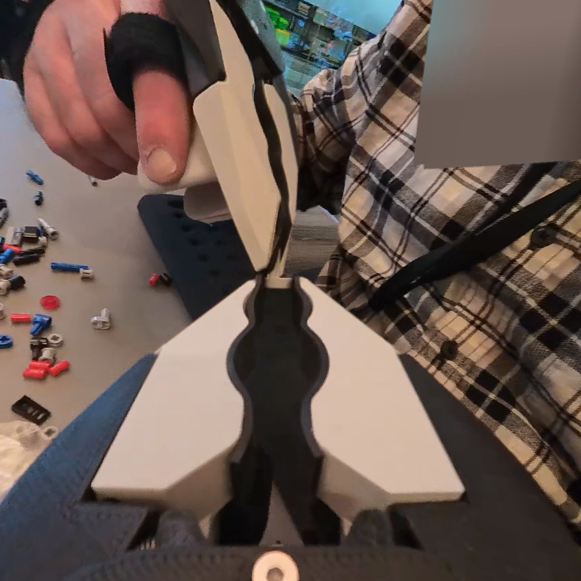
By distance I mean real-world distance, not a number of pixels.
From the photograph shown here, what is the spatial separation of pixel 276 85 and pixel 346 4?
2893 mm

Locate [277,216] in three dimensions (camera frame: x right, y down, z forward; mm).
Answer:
(-5, -27, 142)

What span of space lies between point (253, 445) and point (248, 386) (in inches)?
1.39

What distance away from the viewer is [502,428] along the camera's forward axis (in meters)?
0.204

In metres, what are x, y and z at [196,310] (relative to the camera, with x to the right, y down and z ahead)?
(-0.069, 0.016, 0.269)

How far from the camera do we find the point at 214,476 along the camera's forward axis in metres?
0.065

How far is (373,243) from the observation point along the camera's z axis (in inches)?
11.43

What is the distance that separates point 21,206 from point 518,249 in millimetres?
363

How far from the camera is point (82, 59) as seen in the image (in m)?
0.161

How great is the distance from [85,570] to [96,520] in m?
0.010

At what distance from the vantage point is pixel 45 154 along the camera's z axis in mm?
379

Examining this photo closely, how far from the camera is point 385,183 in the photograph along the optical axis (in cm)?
28.8

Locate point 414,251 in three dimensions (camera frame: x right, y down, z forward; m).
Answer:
(0.085, -0.026, 0.262)

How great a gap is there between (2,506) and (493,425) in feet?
0.730

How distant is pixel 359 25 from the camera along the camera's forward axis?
2550mm

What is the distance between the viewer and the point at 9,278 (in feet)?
0.767

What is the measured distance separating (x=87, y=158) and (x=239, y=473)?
18.1cm

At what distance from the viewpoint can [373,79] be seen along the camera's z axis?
1.049ft
